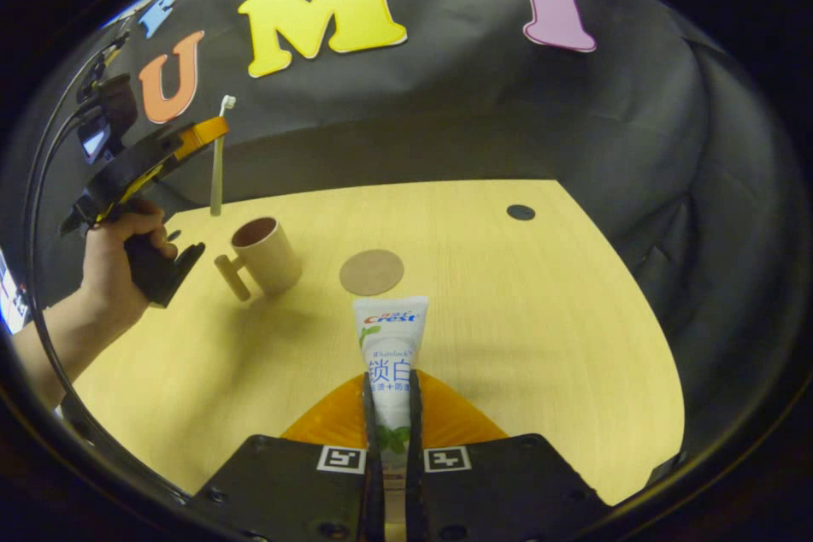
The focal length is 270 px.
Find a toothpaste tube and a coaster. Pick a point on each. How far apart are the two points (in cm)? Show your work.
Toothpaste tube: at (390, 319), depth ≈ 16.5 cm
Coaster: at (371, 272), depth ≈ 37.8 cm
Offset in the image plane ≈ 3.7 cm
Depth offset = 37.8 − 16.5 = 21.3 cm
Total distance = √(offset in the image plane² + depth offset²) = √(3.7² + 21.3²) = 21.6 cm
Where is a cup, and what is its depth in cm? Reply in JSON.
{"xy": [264, 253], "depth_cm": 31.7}
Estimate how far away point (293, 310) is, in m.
0.338
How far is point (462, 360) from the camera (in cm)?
26.1
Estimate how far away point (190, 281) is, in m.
0.403
